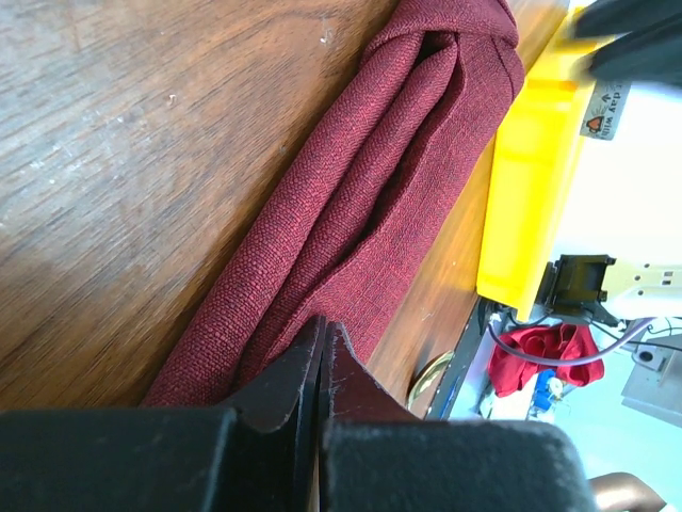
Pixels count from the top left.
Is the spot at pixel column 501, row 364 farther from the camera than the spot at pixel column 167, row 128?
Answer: yes
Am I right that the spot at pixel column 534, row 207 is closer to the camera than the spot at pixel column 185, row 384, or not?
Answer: no
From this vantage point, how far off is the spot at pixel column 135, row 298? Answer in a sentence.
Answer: That's 8.9 cm.
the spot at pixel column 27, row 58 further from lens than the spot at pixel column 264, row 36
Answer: no
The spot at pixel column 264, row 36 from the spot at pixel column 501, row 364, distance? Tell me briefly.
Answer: Best guess: 83.4 cm.
